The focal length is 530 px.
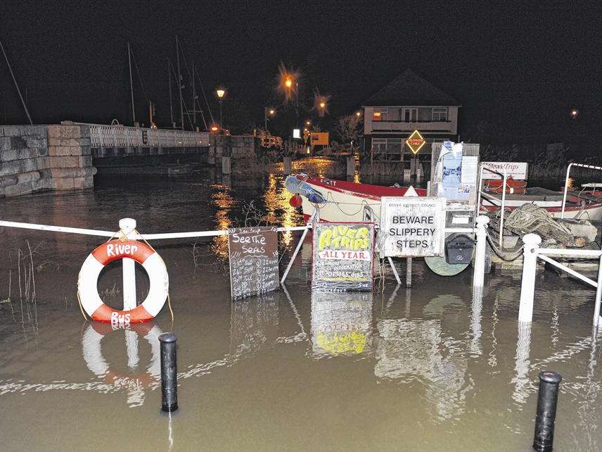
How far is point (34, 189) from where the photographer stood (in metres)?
22.1

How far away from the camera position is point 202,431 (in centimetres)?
445

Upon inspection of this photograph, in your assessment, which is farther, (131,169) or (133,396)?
(131,169)

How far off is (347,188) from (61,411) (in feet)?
36.2

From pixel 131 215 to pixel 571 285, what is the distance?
12.9 metres

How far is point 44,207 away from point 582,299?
53.9ft

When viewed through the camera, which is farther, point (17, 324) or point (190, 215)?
point (190, 215)

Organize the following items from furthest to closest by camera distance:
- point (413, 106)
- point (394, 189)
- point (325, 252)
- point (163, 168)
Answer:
point (413, 106) > point (163, 168) > point (394, 189) > point (325, 252)

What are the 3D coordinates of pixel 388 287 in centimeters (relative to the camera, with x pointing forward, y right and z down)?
(890, 148, 104)

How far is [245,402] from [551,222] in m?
7.18

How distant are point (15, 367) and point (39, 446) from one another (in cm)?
177

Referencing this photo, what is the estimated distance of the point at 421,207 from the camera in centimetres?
850

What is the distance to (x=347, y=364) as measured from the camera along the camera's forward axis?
229 inches

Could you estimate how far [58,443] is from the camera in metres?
4.26

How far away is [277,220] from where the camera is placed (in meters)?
16.5

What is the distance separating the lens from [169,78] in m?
53.2

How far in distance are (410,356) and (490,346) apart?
1069mm

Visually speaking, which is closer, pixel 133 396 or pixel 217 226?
pixel 133 396

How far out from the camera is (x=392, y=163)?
37.1 meters

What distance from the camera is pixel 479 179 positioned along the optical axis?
9478 millimetres

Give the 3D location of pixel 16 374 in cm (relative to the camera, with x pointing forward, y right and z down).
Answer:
(548, -296, 155)

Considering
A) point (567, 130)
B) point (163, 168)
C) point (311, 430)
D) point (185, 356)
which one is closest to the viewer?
point (311, 430)

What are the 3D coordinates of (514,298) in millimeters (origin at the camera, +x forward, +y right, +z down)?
(8337, 3392, 1157)
